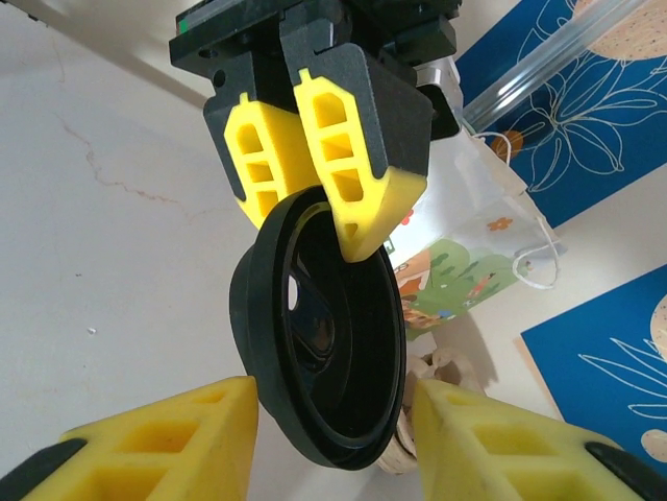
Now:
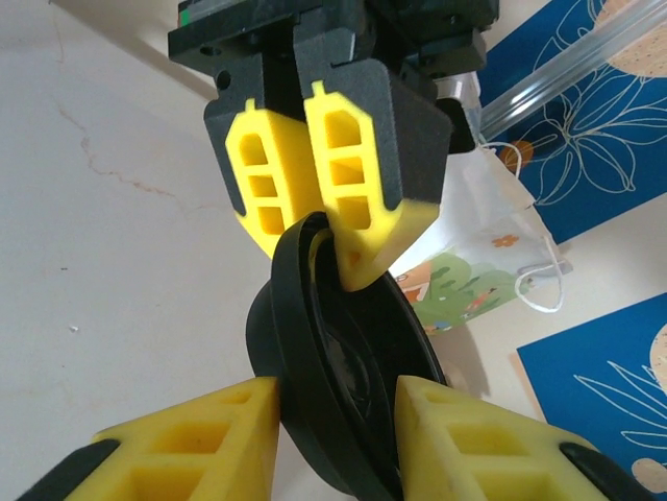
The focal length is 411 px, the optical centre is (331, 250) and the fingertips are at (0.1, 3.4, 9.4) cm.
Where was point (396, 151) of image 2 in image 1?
[378, 123]
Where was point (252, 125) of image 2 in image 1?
[247, 116]
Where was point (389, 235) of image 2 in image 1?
[380, 203]
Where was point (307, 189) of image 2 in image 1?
[300, 172]
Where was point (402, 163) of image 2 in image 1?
[385, 134]
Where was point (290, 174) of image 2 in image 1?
[283, 160]
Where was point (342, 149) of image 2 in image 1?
[330, 128]
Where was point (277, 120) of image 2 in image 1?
[269, 110]
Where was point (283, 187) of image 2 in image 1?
[278, 171]
